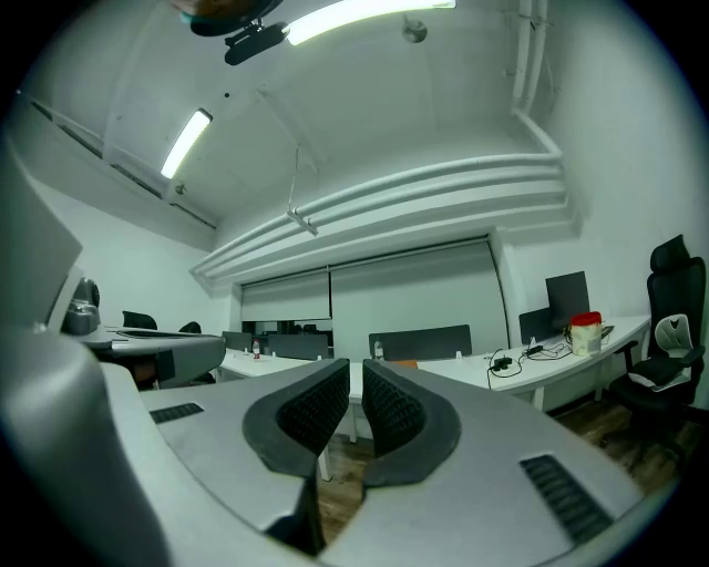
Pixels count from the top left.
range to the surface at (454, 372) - 0.83 meters
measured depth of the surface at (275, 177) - 2.41 meters
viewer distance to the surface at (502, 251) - 1.21 meters
